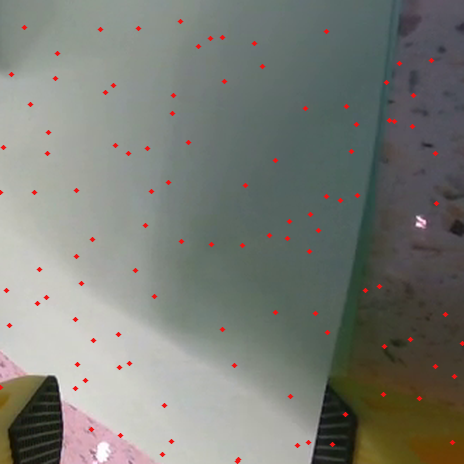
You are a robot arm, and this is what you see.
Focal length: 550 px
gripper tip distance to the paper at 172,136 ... 45 mm
